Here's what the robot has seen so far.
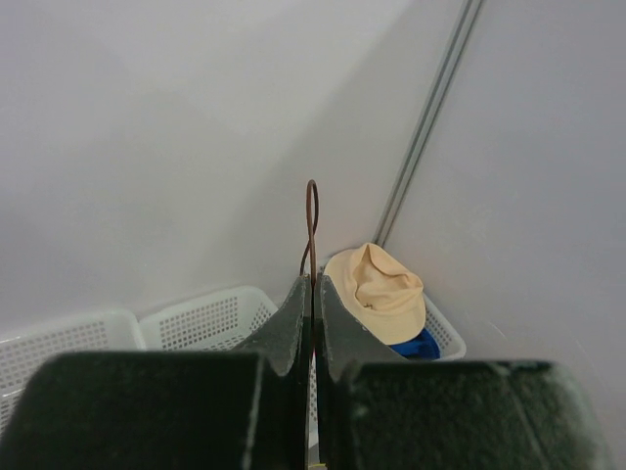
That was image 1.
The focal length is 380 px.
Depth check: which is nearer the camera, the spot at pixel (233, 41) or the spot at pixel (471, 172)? I'd say the spot at pixel (233, 41).
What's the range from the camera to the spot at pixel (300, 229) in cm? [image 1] The spot at pixel (300, 229) sits about 85.0 centimeters away.
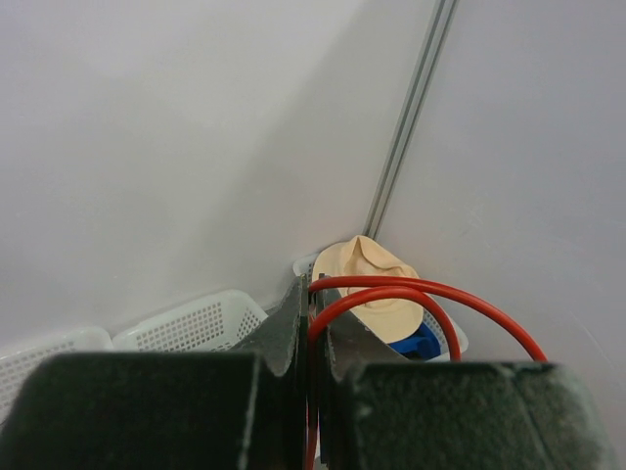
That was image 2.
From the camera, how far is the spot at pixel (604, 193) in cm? That's 56.7 centimeters.
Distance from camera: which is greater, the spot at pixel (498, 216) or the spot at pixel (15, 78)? the spot at pixel (498, 216)
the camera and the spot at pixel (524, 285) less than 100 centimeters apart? yep
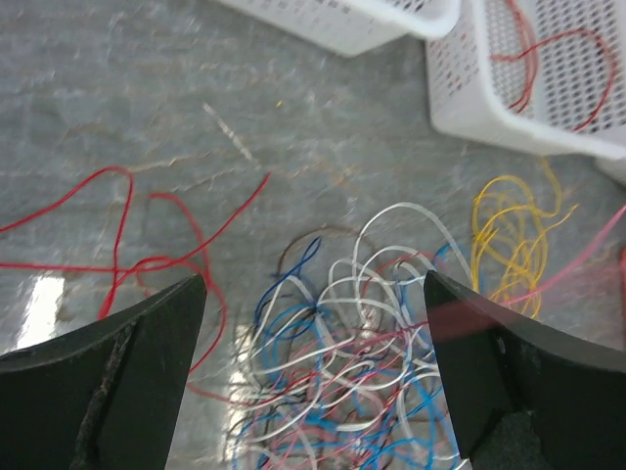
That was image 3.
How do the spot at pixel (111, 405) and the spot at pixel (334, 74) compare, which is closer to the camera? the spot at pixel (111, 405)
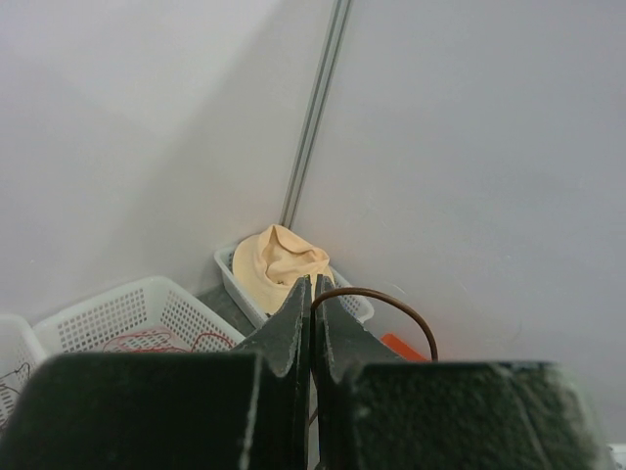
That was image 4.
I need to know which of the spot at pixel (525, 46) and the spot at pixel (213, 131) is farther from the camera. The spot at pixel (213, 131) lies farther out.
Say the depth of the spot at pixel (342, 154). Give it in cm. Approximately 90.6 centimeters.
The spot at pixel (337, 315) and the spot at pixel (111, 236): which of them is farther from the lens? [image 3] The spot at pixel (337, 315), I'd say.
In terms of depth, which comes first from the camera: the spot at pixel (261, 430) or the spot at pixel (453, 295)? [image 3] The spot at pixel (453, 295) sits closer.
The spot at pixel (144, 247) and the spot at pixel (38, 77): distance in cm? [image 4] Roughly 35.4 centimeters.
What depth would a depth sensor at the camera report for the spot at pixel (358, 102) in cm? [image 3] The spot at pixel (358, 102) sits about 37.9 centimeters away.
